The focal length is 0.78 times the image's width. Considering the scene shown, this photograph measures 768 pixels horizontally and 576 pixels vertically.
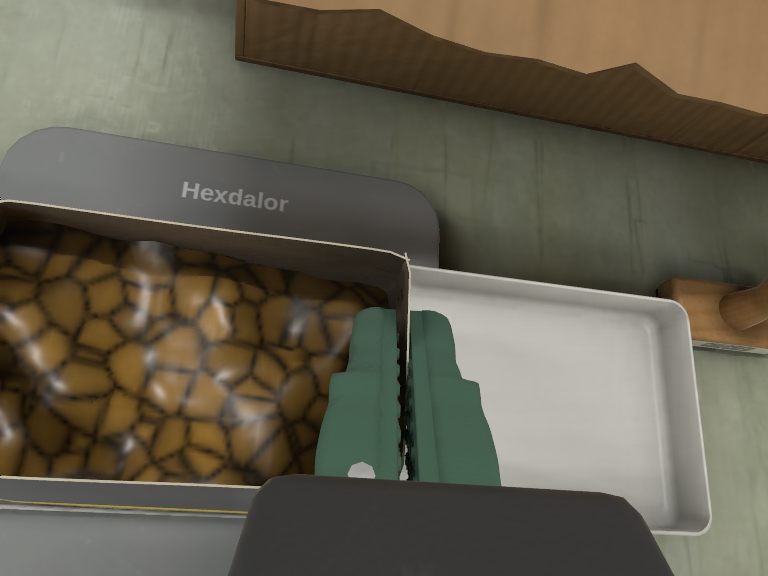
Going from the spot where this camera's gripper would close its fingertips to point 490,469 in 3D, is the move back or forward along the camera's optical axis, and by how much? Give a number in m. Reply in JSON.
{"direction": "back", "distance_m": 0.066}

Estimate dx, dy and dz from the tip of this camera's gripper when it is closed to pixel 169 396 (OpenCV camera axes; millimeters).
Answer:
(-63, 16, -4)

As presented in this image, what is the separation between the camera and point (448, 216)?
0.923ft

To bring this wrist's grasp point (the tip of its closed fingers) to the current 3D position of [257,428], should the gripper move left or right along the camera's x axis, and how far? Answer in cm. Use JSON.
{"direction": "left", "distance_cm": 3.8}

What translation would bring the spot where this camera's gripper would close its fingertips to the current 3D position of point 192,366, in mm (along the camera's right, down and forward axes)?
(-56, 8, -4)

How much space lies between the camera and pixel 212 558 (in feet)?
0.656

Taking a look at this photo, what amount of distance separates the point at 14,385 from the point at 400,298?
102mm

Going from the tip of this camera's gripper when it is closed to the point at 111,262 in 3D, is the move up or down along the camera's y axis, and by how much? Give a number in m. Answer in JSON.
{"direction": "up", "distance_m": 0.020}

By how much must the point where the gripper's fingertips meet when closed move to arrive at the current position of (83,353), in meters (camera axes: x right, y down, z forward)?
(-0.080, 0.003, -0.016)

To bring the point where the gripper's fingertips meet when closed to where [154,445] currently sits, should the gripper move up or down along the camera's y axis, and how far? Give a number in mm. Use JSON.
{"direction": "down", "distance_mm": 27}

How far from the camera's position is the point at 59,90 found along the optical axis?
0.255m

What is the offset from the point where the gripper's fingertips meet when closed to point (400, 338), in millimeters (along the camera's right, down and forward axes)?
(0, 1, 10)

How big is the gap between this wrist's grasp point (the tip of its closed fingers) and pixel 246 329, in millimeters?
43

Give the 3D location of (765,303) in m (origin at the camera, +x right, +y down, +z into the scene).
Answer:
(0.161, 0.007, 0.256)

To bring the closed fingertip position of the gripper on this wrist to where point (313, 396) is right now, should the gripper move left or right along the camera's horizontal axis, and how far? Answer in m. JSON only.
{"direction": "left", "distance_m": 0.025}

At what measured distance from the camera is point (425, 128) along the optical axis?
29.3 cm

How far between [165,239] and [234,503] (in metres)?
0.073

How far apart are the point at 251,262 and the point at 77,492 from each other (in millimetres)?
79

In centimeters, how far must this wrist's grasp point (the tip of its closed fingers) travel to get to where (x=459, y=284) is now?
7.7

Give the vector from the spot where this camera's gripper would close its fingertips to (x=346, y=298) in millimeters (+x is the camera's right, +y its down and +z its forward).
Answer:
(-16, -10, 17)
